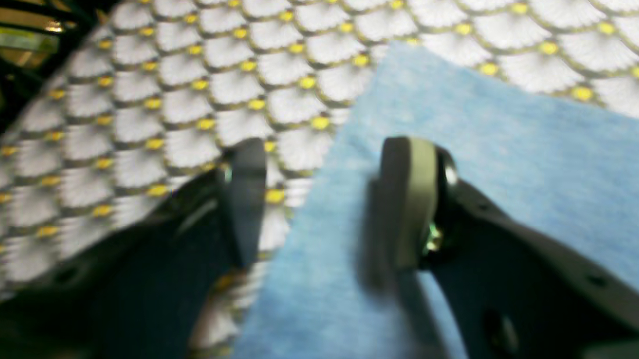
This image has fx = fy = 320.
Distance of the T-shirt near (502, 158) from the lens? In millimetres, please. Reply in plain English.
Relative to the camera, the T-shirt near (502, 158) sits at a depth of 129 millimetres.

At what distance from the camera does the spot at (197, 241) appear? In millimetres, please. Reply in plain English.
The camera's distance to the spot at (197, 241) comes out to 81 millimetres.

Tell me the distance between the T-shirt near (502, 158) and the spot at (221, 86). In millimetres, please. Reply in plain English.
The T-shirt near (502, 158) and the spot at (221, 86) sit about 143 millimetres from each other.

